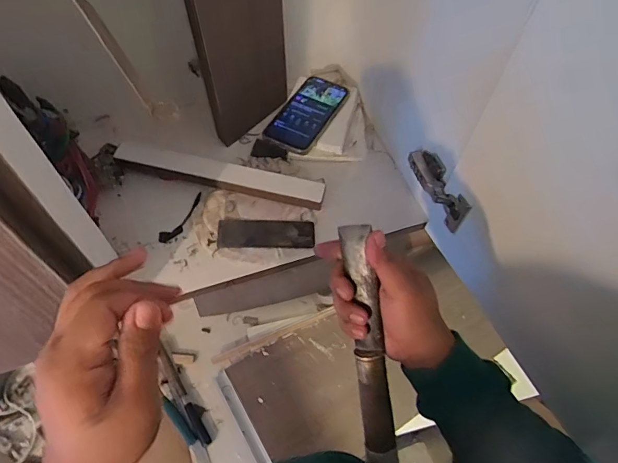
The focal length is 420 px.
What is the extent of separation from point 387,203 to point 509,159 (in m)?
0.25

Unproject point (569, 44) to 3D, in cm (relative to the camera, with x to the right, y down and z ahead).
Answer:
(17.5, -12.6, 28.2)

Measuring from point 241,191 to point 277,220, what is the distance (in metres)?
0.07

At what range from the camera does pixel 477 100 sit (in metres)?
0.44

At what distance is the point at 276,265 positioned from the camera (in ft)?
1.88

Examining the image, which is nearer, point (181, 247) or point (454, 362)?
point (454, 362)

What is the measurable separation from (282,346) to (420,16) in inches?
32.75

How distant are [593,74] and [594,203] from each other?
14.1 centimetres

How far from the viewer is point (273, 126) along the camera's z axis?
2.155ft

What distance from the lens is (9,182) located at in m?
0.31

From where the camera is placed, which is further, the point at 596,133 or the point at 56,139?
the point at 56,139

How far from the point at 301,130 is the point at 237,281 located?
255mm

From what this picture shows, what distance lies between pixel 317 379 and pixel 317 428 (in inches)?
4.32

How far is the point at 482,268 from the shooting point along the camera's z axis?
0.55 meters

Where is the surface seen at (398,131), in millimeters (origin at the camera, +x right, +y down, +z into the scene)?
(132, -148, 620)

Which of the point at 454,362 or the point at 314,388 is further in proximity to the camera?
the point at 314,388

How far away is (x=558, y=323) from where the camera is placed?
0.51 metres

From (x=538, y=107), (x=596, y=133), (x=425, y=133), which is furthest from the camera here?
(x=425, y=133)

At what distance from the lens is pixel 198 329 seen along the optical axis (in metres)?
1.14

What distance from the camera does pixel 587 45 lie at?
0.847 ft

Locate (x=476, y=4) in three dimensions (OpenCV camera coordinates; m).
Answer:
(0.168, -0.228, 0.422)

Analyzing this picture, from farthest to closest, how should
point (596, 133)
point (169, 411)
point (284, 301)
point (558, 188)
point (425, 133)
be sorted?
point (284, 301)
point (169, 411)
point (425, 133)
point (558, 188)
point (596, 133)

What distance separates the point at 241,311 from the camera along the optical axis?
116.7cm
